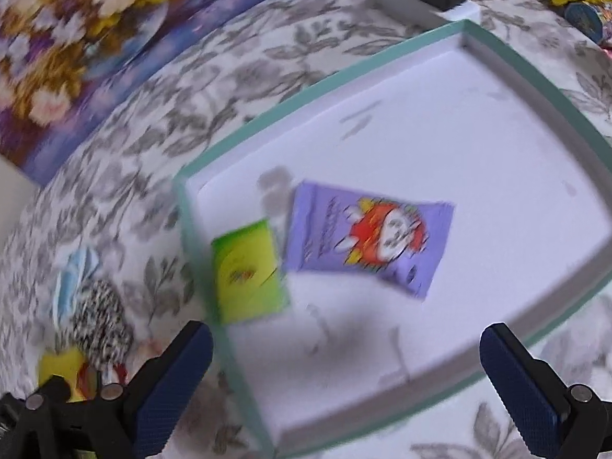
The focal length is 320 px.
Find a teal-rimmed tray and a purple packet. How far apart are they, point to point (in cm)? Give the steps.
Teal-rimmed tray: at (599, 138), depth ≈ 16.7 cm
Purple packet: at (369, 243), depth ≈ 19.1 cm
Gap across the image ≈ 18.1 cm
Depth gap = 19.1 − 16.7 = 2.4 cm
Straight-line distance = √(gap across the image² + depth gap²) = √(18.1² + 2.4²) = 18.3 cm
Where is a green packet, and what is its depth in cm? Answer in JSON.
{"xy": [249, 274], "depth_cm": 19.9}
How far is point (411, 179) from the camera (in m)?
0.220
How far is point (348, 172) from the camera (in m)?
0.234
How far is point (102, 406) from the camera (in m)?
0.054
